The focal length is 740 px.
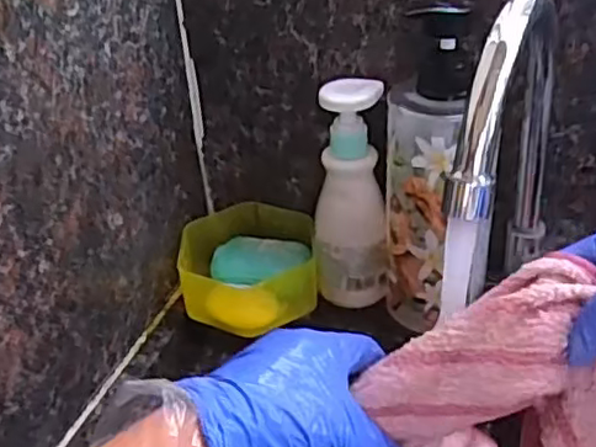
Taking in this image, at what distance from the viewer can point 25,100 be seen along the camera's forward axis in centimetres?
42.9

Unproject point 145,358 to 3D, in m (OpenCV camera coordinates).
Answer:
(-0.120, 0.107, 0.579)

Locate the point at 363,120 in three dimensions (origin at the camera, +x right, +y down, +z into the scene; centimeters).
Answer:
(4.8, -7.7, 55.3)

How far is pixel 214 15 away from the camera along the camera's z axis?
0.579 metres

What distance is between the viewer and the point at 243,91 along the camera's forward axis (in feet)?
1.989

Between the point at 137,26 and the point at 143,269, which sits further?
the point at 143,269

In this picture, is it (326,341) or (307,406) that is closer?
(307,406)

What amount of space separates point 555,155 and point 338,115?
159mm

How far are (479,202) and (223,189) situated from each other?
0.344 m

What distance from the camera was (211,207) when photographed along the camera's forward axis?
2.222ft

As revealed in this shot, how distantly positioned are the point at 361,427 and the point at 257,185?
1.062 ft

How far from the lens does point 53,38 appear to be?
446mm

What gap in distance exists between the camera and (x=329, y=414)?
1.153 ft

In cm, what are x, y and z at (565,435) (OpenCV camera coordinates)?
(11.8, 9.4, 33.7)

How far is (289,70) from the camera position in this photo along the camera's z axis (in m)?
0.580

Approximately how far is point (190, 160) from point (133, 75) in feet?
0.384

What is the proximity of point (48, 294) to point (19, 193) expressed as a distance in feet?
0.255

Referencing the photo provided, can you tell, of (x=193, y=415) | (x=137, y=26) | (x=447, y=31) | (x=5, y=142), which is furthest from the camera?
(x=137, y=26)

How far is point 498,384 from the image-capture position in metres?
0.338

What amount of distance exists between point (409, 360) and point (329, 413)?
4.6cm

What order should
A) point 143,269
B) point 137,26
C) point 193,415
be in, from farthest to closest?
1. point 143,269
2. point 137,26
3. point 193,415

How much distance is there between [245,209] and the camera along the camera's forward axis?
2.186 ft

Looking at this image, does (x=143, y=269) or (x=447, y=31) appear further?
(x=143, y=269)
